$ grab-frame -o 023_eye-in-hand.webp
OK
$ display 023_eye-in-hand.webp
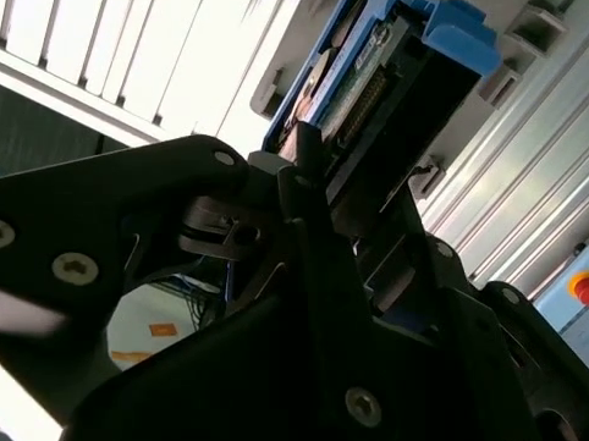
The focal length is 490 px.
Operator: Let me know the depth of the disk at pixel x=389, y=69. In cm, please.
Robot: 13.3
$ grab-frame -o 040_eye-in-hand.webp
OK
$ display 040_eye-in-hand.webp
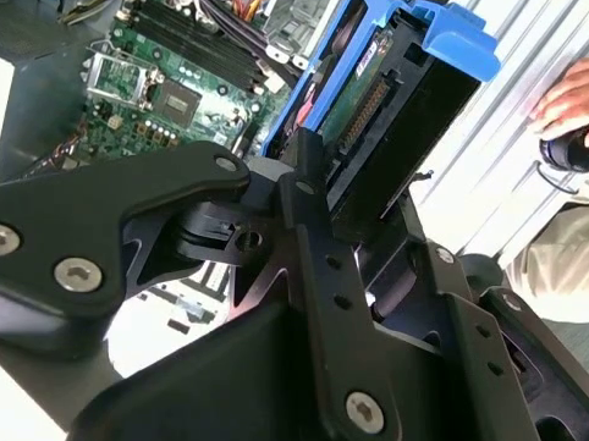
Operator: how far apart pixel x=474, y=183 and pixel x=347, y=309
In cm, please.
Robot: 50.2
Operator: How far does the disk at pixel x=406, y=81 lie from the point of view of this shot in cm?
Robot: 12.1
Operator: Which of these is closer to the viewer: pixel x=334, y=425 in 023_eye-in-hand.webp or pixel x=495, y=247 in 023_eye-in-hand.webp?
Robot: pixel x=334, y=425 in 023_eye-in-hand.webp
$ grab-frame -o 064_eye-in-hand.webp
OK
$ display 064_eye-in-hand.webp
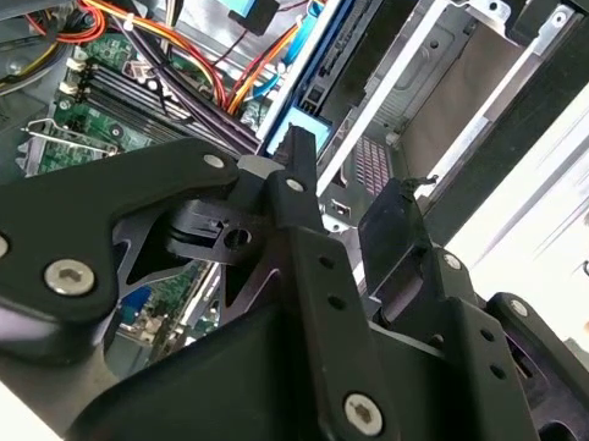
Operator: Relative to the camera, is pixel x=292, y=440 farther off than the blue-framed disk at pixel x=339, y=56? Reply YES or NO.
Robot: NO.
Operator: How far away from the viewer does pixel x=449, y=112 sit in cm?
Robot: 30.4
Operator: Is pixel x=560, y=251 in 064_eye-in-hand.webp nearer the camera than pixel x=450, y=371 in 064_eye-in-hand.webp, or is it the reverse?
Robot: pixel x=450, y=371 in 064_eye-in-hand.webp
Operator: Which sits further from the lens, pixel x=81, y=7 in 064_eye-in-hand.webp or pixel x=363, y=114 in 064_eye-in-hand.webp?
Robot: pixel x=81, y=7 in 064_eye-in-hand.webp
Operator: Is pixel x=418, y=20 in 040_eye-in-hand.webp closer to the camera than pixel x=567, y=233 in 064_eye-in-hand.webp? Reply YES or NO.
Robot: YES.
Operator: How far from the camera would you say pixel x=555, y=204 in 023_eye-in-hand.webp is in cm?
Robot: 50.8
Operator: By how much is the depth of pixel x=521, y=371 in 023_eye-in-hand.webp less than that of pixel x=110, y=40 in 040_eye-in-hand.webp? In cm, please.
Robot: 38.6
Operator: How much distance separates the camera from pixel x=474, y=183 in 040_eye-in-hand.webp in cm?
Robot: 54.2
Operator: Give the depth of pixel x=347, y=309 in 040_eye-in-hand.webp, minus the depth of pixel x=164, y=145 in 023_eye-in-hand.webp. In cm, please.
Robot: -2.1
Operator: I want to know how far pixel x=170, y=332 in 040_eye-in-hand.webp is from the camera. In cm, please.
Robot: 51.5
